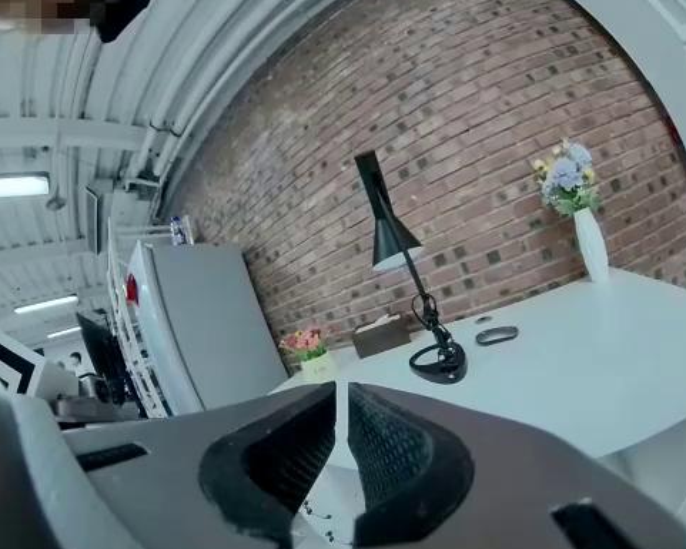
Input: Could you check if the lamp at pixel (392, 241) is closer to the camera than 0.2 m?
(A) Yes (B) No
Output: (B) No
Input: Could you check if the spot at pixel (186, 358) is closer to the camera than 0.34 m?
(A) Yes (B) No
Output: (B) No
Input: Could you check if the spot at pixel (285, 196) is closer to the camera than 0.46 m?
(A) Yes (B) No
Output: (B) No
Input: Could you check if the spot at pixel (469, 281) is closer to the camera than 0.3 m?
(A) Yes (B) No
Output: (B) No
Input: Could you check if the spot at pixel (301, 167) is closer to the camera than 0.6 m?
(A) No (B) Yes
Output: (A) No
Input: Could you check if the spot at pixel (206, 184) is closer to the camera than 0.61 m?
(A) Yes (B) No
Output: (B) No
